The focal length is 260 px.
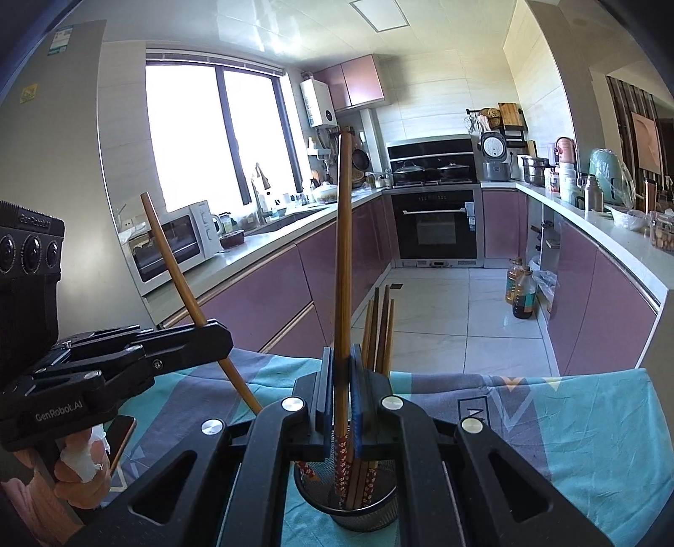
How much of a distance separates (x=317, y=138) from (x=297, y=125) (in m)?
0.261

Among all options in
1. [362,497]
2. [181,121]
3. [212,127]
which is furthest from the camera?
[212,127]

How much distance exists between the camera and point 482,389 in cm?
27.8

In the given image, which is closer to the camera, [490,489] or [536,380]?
[490,489]

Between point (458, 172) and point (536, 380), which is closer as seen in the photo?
point (536, 380)

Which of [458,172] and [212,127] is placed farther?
[458,172]

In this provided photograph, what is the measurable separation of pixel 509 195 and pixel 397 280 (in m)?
1.239

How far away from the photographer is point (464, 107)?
1.846m

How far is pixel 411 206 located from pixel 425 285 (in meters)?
0.710

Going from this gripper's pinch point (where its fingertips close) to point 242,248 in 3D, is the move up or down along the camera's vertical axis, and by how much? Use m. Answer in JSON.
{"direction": "up", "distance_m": 0.218}

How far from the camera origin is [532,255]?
58.13 inches

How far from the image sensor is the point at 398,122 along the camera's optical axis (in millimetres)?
2216

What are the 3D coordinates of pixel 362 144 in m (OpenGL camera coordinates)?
(0.253, 1.598, -2.465)

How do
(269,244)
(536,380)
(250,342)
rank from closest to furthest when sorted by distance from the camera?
(536,380) < (250,342) < (269,244)

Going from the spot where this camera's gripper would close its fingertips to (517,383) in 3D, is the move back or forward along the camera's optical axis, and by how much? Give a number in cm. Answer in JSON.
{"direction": "forward", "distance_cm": 13.5}

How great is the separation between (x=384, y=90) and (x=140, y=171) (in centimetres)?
232.1

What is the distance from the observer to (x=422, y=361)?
4.321 feet

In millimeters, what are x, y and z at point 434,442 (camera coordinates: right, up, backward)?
(26, -41, -58)

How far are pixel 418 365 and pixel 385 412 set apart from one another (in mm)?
1337

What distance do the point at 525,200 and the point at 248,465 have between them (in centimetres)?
220.9

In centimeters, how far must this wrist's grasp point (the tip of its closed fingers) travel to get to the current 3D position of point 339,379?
2.4

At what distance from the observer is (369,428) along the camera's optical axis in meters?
0.071

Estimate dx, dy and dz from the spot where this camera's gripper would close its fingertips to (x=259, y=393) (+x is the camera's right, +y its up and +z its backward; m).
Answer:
(-0.121, -0.118, -0.230)

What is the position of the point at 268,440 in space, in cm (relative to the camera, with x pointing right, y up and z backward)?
(-1.9, -4.1, -6.0)

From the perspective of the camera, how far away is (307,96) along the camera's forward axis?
191.6 centimetres

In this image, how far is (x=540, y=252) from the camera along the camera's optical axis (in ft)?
4.309

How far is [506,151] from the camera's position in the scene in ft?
5.683
